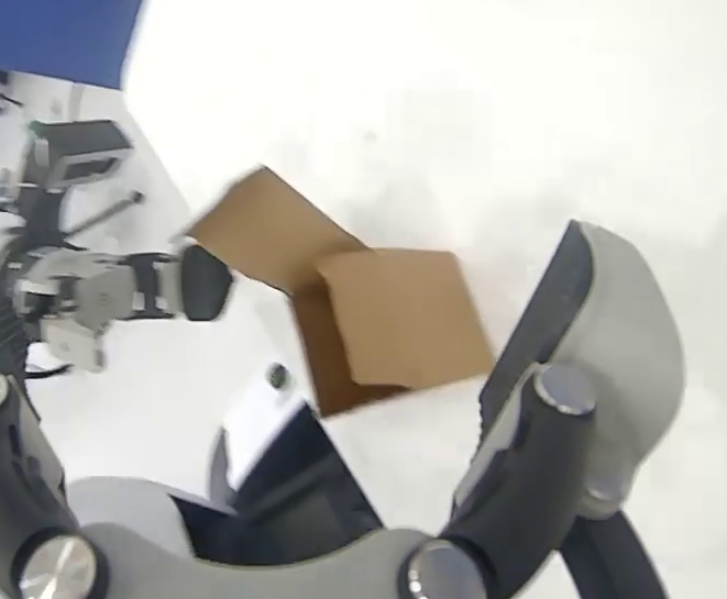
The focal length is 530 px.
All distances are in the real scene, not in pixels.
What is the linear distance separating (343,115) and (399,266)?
0.513 ft

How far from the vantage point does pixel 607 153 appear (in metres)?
0.294

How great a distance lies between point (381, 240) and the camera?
392 millimetres

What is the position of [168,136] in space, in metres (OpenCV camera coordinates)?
(-0.216, -0.193, 0.578)

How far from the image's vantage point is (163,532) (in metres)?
0.611

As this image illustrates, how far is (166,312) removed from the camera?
374mm

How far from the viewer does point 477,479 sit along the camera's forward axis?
75 millimetres

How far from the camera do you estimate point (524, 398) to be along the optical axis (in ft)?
0.265

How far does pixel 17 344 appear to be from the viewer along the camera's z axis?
0.310ft

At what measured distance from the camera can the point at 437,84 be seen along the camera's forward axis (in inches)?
13.89

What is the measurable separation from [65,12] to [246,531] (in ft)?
3.894

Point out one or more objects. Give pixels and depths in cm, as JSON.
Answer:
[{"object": "carton", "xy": [375, 313], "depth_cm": 30.7}]

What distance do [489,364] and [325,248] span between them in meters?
0.118

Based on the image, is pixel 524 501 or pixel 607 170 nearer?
pixel 524 501

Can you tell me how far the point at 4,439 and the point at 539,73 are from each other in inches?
12.76

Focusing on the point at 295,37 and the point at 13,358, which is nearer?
the point at 13,358

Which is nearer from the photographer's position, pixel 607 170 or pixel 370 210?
pixel 607 170

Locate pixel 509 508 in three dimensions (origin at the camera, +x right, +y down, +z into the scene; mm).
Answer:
(17, 24, 70)
